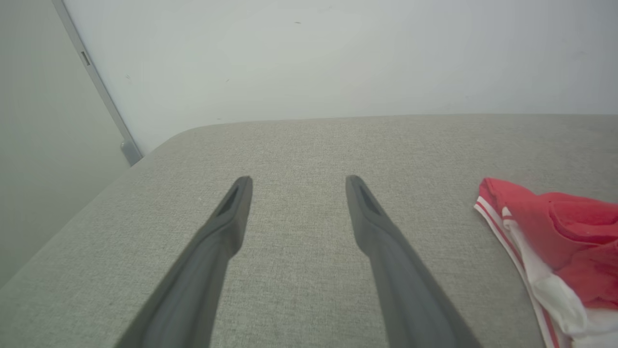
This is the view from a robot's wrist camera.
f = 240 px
the depth at the spot at (x=332, y=192)?
A) 0.188 m
B) 0.269 m
C) 0.386 m
D) 0.131 m
Answer:
B
the depth at the spot at (x=163, y=88)?
A) 0.985 m
B) 0.689 m
Answer:
B
the depth at the spot at (x=483, y=19)?
A) 0.494 m
B) 0.279 m
Answer:
A
the depth at the spot at (x=265, y=112)?
A) 0.687 m
B) 0.420 m
Answer:
A
